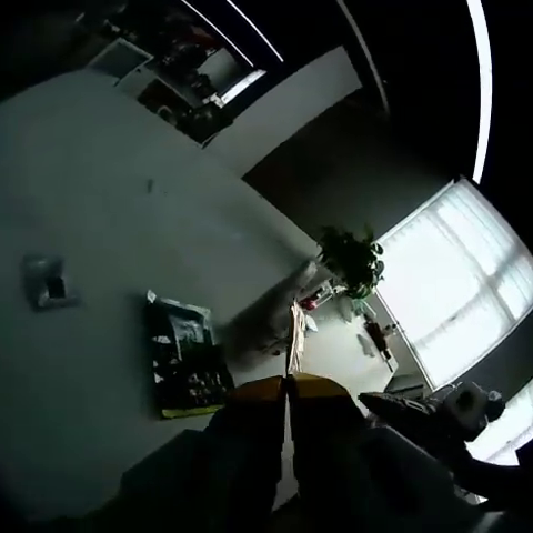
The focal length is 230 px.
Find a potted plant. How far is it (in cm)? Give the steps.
Position in the image: (352, 260)
Edges: (352, 233), (352, 298)
Span in pixels = 298 - 233 = 65 px
Physical span ~ 31.3 cm
Distance from the camera = focal length * physical span / span in pixels = 230 * 31.3 / 65 = 110.8 cm
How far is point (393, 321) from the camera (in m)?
2.243
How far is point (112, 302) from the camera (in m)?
0.213
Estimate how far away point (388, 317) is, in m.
2.284
